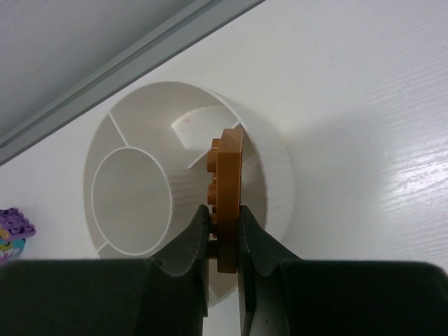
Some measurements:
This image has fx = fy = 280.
(1) Does the purple lego at column 14, row 224 lie left or right of the jaws?
A. left
B. right
Solution: A. left
(2) tool tip to the flat orange lego at column 229, row 165, distance please
A. 4.6cm
B. 8.6cm
Solution: A. 4.6cm
